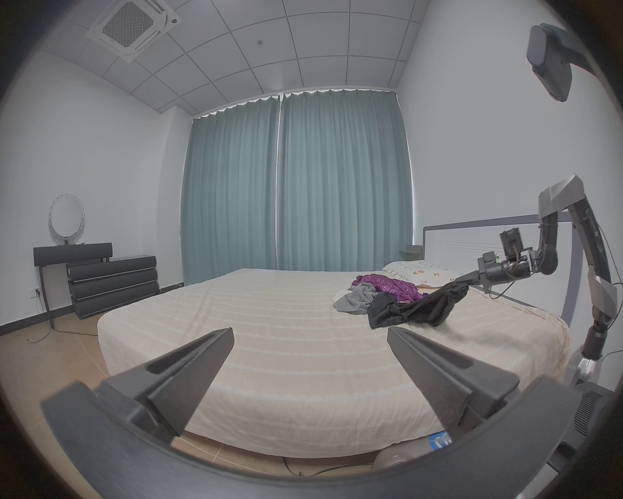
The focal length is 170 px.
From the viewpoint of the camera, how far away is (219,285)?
43.38 inches

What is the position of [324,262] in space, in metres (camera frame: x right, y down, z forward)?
(0.161, 0.153, 1.995)

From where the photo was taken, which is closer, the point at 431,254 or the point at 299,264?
the point at 431,254

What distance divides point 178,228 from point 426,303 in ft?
9.946

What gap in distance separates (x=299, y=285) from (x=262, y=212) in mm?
1242

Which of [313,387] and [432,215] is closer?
[313,387]

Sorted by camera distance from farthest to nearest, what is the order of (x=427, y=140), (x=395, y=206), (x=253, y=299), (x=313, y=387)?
(x=395, y=206) → (x=427, y=140) → (x=253, y=299) → (x=313, y=387)

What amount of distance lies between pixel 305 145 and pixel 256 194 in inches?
35.16

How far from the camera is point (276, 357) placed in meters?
0.419

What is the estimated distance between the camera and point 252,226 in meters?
2.066

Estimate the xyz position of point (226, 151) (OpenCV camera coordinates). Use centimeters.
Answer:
(-122.5, -141.2, 206.2)

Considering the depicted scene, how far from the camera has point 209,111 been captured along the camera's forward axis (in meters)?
2.037

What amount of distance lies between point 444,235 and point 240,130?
2812 millimetres

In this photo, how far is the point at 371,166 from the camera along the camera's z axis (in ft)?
6.110

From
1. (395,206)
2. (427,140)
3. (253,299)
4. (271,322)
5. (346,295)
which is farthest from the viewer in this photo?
(395,206)

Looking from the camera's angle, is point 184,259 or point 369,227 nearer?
point 369,227

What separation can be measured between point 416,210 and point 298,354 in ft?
6.534

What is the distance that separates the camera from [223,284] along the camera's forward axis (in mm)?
1120

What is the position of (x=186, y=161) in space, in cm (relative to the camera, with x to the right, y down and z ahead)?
(-203.0, -142.3, 215.6)

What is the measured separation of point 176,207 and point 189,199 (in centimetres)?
25.5

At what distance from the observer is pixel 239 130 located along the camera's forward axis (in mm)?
2022

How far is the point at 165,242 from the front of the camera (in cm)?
197.2

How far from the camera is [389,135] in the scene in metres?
1.799
